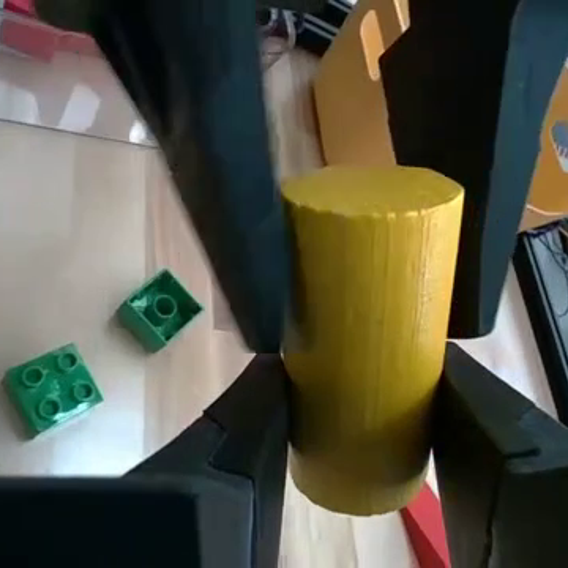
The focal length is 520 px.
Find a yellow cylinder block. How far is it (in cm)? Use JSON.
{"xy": [373, 298], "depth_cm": 7.6}
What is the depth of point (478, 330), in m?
0.09
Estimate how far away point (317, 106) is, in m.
0.45
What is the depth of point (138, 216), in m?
0.32
